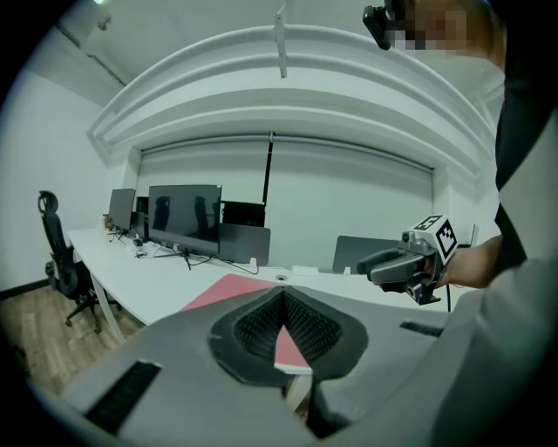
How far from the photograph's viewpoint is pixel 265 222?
1075mm

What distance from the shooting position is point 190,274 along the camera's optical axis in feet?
1.899

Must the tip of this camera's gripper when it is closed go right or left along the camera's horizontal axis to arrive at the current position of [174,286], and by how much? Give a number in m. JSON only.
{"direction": "left", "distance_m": 0.464}

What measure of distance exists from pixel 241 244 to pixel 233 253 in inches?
3.45

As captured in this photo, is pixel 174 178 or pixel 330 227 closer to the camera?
pixel 330 227

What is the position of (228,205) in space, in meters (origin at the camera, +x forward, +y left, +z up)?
(1.102, 0.449, 0.148)

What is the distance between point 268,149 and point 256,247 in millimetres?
826

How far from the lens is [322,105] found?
2.624 feet

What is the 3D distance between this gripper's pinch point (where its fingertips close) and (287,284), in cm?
58.5

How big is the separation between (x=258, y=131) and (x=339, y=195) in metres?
0.879

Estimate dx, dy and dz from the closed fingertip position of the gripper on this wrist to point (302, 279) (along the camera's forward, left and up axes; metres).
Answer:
(0.582, -0.113, -0.265)

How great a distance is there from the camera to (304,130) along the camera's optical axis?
92.7cm

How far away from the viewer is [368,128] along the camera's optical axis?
2.537 ft

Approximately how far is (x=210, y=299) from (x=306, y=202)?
894 mm

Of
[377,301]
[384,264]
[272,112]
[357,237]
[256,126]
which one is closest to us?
[384,264]

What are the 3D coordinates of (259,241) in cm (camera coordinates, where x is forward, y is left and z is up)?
(79.0, 12.7, -11.5)

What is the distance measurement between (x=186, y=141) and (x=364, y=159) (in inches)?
69.18

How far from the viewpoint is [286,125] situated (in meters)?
0.890

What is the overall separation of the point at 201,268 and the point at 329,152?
1.266 m

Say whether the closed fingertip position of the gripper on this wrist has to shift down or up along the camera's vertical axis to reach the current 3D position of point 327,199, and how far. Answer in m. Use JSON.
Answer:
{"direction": "up", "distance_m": 0.240}

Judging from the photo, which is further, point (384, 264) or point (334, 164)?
point (334, 164)

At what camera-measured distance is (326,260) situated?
1038 millimetres

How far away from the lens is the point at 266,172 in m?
1.057

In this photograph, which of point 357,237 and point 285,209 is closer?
point 357,237

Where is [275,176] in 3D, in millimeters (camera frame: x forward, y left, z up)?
(1053, 36, 378)

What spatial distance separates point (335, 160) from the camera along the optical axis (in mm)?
1003

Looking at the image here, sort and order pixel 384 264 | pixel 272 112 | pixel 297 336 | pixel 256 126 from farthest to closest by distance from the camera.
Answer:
pixel 256 126
pixel 272 112
pixel 384 264
pixel 297 336
